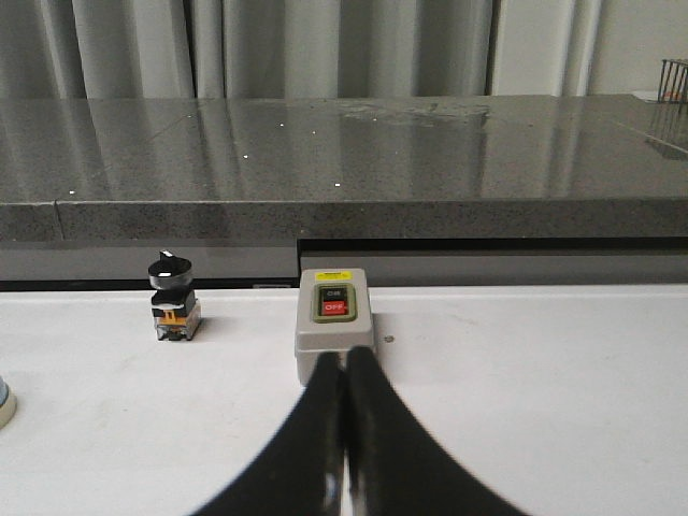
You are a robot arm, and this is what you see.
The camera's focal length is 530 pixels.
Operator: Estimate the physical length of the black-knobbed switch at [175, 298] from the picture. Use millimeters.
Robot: 75
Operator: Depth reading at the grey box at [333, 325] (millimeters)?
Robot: 387
